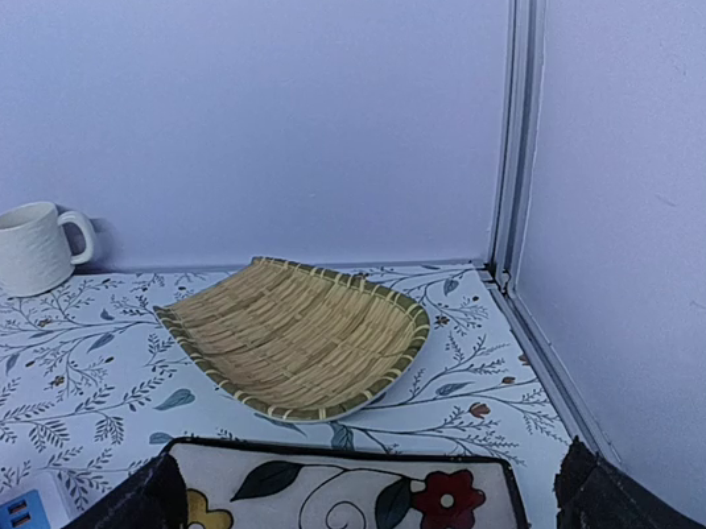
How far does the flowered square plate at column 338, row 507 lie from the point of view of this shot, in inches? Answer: 8.7
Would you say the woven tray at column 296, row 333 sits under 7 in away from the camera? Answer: no
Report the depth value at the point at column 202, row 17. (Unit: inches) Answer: 15.6
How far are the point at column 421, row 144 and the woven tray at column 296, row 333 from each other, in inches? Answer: 9.7
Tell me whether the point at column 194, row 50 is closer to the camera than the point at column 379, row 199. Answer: yes
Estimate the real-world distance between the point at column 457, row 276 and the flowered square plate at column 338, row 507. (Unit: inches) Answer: 11.7
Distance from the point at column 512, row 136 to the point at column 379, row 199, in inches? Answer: 6.5
